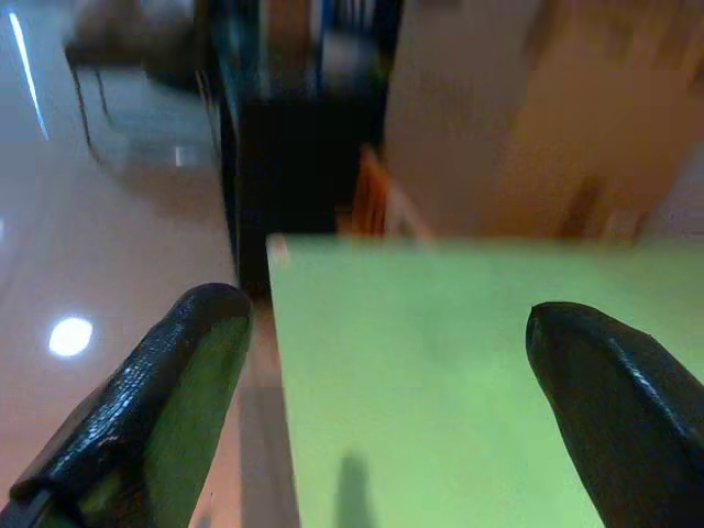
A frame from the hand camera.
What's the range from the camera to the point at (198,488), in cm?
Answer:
It's 7.9 cm away.
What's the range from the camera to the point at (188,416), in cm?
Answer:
It's 7.0 cm away.
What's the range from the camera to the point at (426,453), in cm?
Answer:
It's 25.7 cm away.
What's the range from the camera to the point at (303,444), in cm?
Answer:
It's 24.8 cm away.
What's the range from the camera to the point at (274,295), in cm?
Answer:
It's 34.7 cm away.
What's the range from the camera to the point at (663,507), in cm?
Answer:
It's 6.3 cm away.
